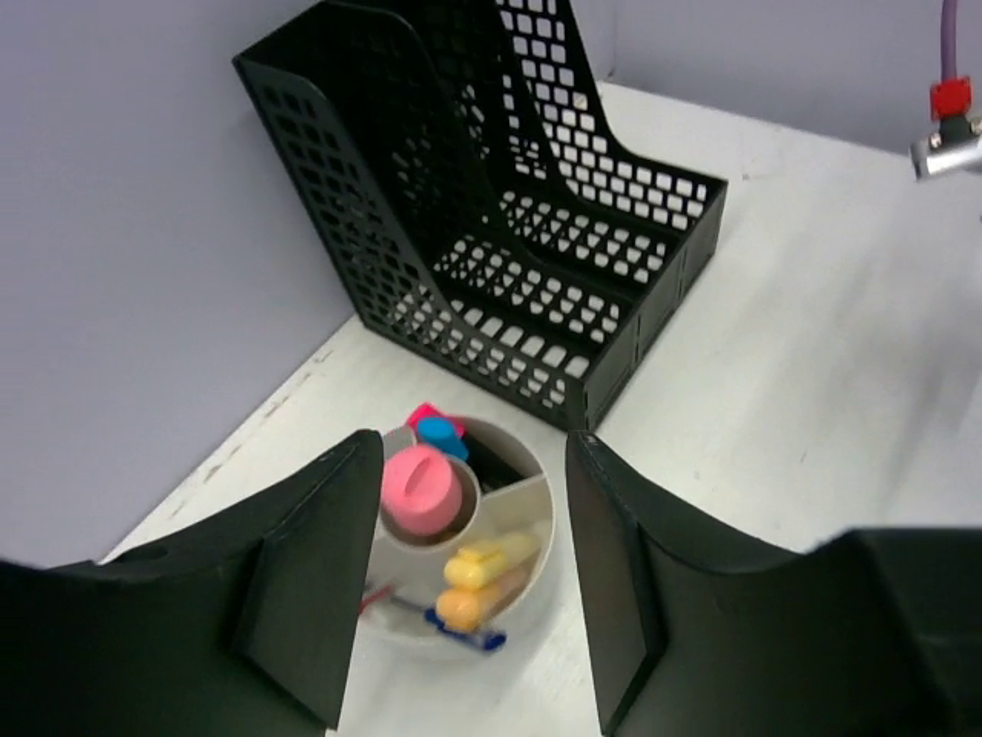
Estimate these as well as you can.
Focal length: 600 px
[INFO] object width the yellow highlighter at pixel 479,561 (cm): 2.1
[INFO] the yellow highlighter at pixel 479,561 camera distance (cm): 31.7
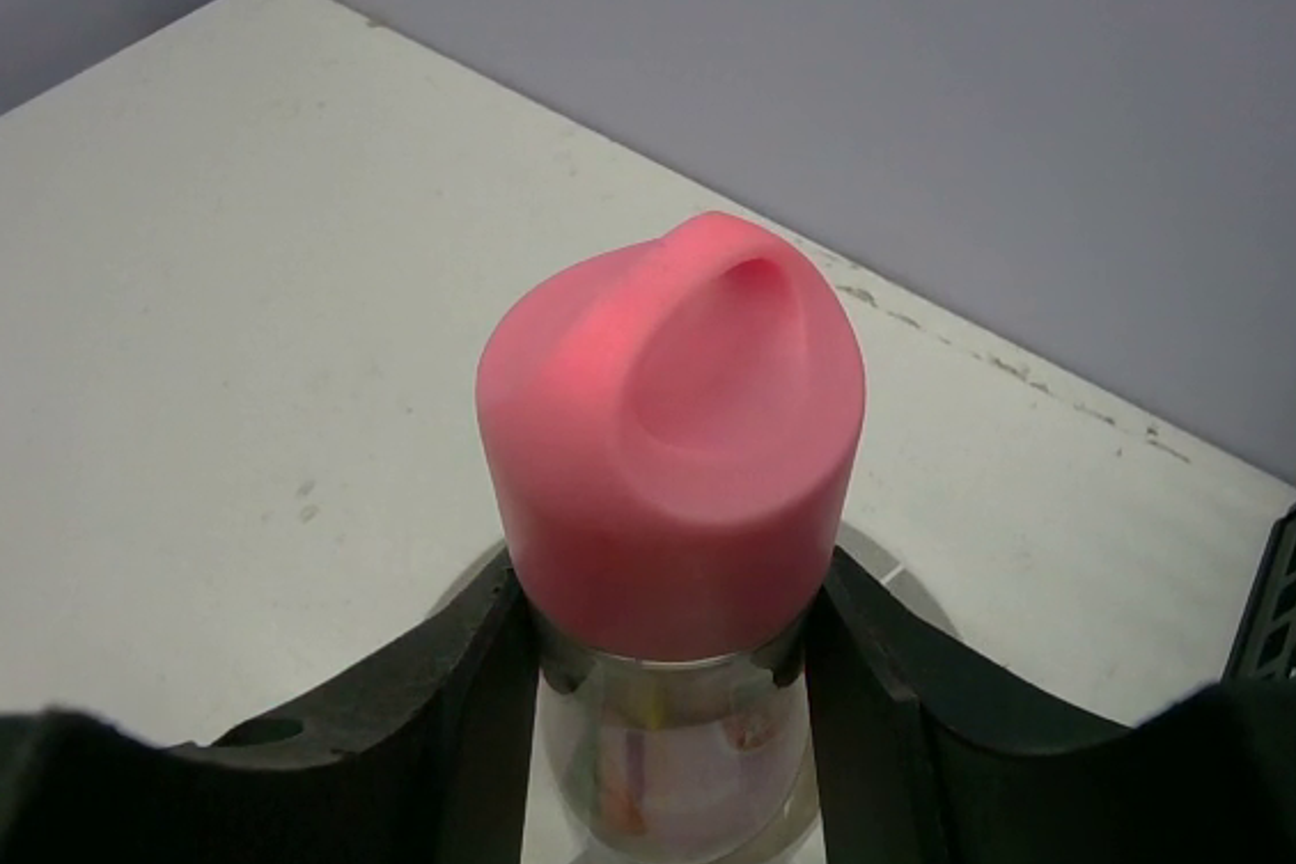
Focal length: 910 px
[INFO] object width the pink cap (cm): 4.2
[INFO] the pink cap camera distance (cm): 9.7
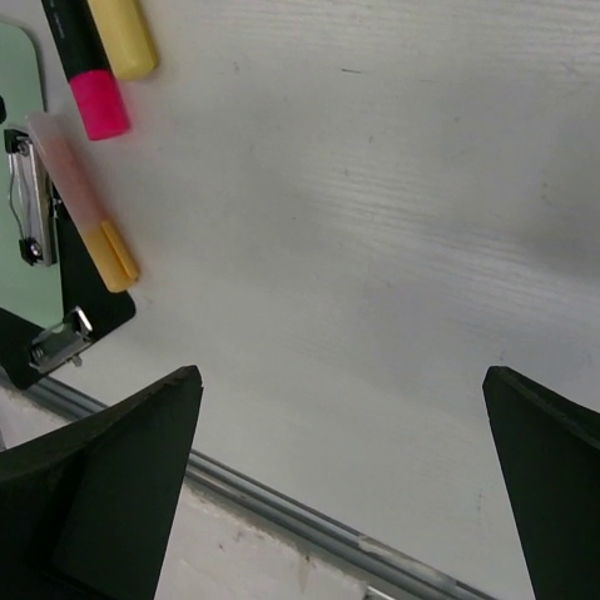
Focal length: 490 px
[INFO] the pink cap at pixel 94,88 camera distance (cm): 26.6
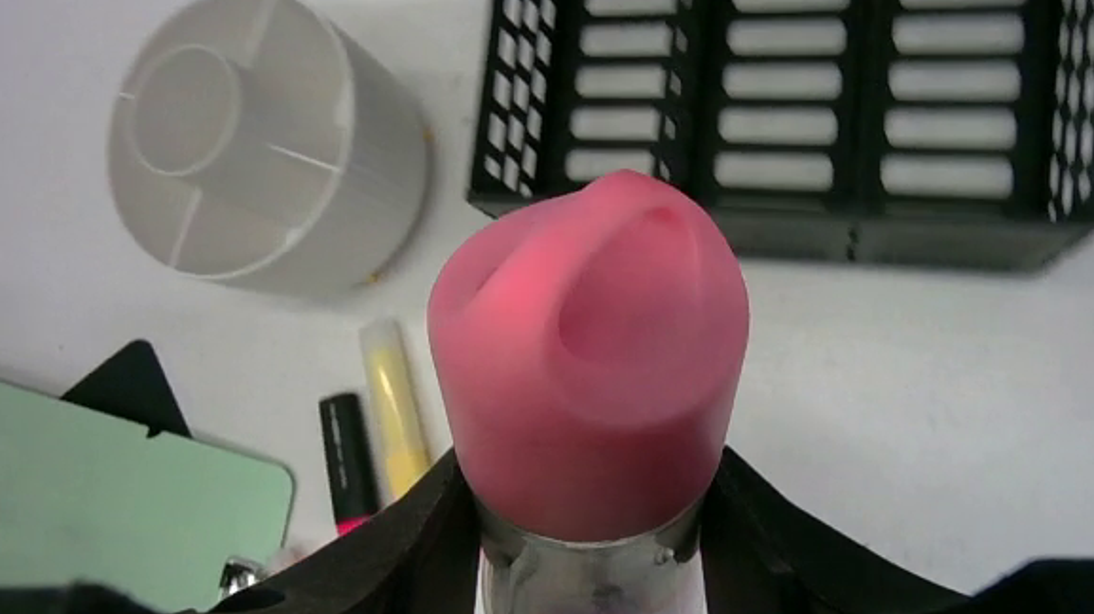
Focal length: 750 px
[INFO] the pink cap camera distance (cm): 9.5
